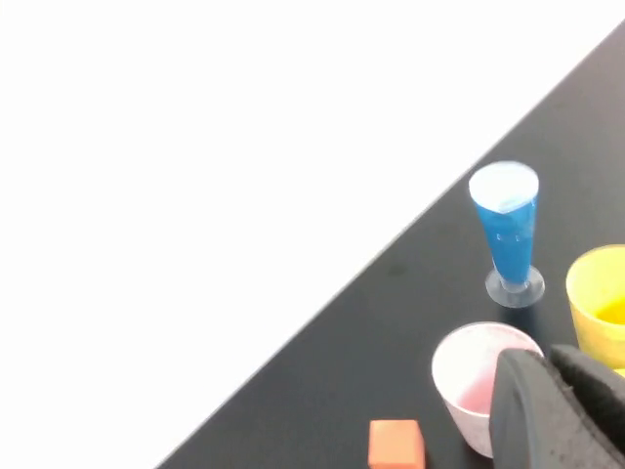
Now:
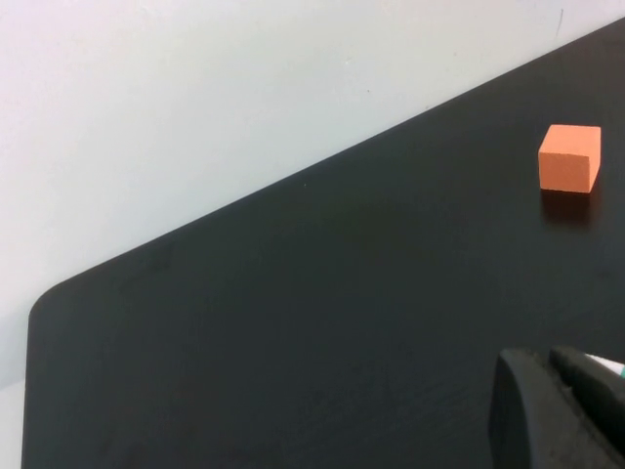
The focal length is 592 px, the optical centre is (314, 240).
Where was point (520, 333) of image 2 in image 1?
out of view
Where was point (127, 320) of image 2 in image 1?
out of view
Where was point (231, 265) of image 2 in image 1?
out of view
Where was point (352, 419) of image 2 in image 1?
out of view
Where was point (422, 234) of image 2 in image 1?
out of view
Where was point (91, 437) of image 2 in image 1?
out of view
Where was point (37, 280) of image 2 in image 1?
out of view
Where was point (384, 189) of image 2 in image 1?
out of view
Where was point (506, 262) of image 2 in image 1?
out of view
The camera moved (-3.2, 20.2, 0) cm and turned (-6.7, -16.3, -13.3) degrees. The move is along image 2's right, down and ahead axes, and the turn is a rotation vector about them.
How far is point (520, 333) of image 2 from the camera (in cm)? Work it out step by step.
In image 1: out of view, so can't triangulate
Depth by eye ~ 38.4 cm
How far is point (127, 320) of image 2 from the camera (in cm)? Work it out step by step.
In image 1: out of view, so can't triangulate
Depth by eye ~ 50.9 cm
